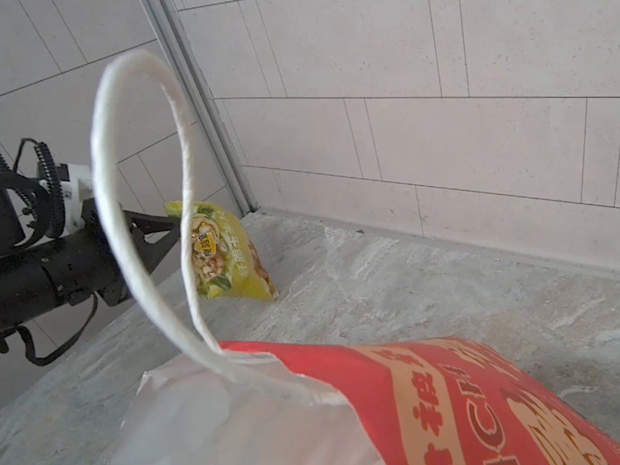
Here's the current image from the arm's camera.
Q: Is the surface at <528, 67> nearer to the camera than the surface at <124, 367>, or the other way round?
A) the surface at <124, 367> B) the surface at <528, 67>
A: B)
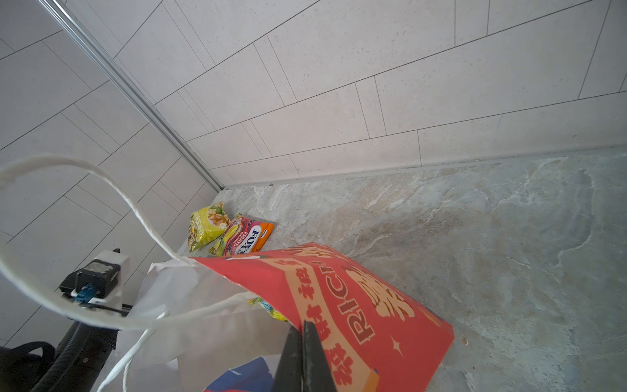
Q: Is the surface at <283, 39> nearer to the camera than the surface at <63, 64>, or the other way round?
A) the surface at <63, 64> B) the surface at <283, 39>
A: B)
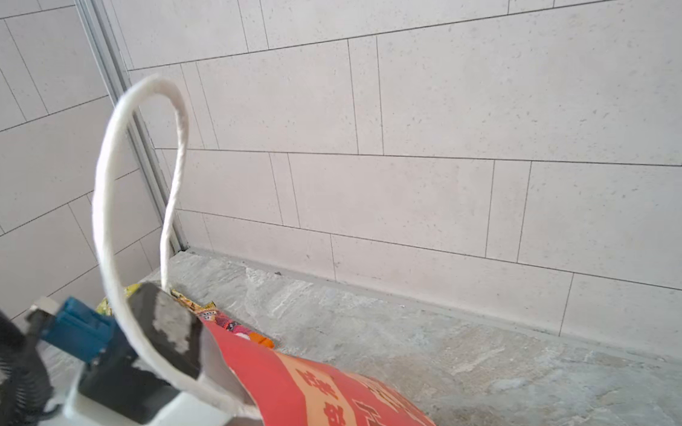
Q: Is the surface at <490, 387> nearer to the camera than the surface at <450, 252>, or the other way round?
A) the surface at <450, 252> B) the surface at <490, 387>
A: B)
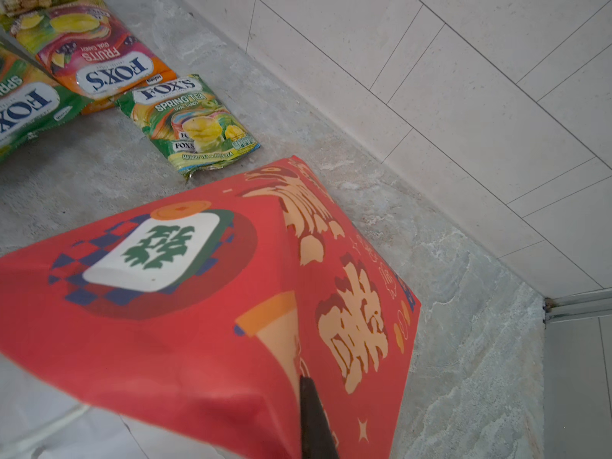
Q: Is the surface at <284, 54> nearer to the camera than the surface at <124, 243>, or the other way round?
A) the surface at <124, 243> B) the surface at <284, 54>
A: A)
